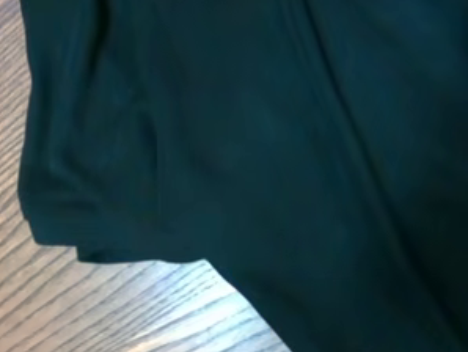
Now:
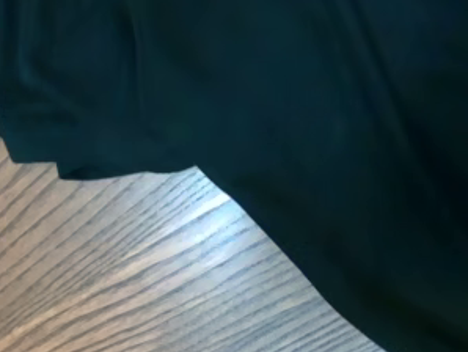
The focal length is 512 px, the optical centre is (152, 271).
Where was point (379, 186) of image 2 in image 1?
[375, 288]
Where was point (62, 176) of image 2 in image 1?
[80, 258]
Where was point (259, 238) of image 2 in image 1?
[262, 328]
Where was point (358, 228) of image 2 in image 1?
[356, 326]
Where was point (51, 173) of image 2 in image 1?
[69, 254]
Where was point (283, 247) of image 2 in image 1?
[284, 338]
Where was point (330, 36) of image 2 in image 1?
[332, 153]
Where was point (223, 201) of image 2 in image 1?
[230, 292]
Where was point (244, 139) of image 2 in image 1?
[251, 238]
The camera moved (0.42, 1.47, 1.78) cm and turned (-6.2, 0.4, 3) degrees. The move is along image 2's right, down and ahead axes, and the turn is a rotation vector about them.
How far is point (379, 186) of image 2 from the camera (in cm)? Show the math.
Match in image 1: (375, 288)
Lens distortion: small
Corrected for the turn = (375, 288) rotated by (6.2, -0.4, -3) degrees = (371, 221)
Shift in y = 221 − 186 = 35 px
Pixels from centre = 221 − 271 = -50 px
Depth = (focal length × move down − pixels from centre × move ahead) / shift = (512 × 1.47 − (-50) × 1.78) / 35 = (752.64 − (-89)) / 35 = 841.64 / 35 = 24.0 cm
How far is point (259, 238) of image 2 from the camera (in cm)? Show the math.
Match in image 1: (262, 328)
Lens distortion: small
Corrected for the turn = (262, 328) rotated by (6.2, -0.4, -3) degrees = (259, 267)
Shift in y = 267 − 238 = 29 px
Pixels from centre = 267 − 271 = -4 px
Depth = (focal length × move down − pixels from centre × move ahead) / shift = (512 × 1.47 − (-4) × 1.78) / 29 = (752.64 − (-7.12)) / 29 = 759.76 / 29 = 26.2 cm
